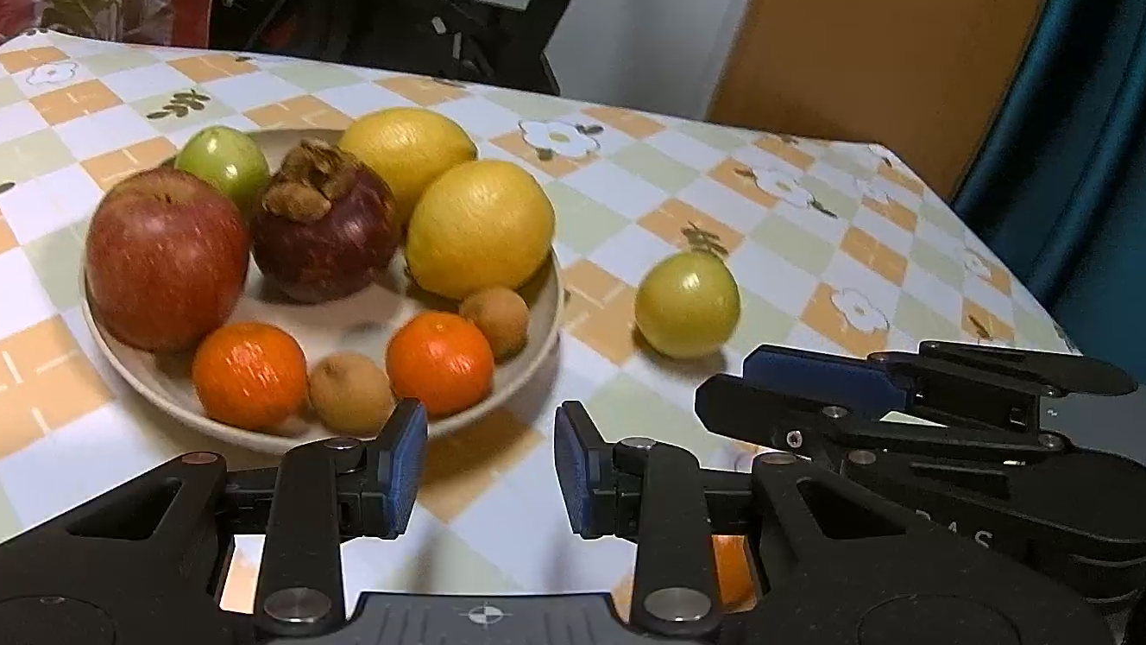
Query: Which side should I shove the plate @ (358, 323) from, left or right, so it slides out of the frame across the closer side edge?
Result: right
Query: In a per-half count of items, which half's total, left or right, does the plate @ (358, 323) not add to?
Result: right
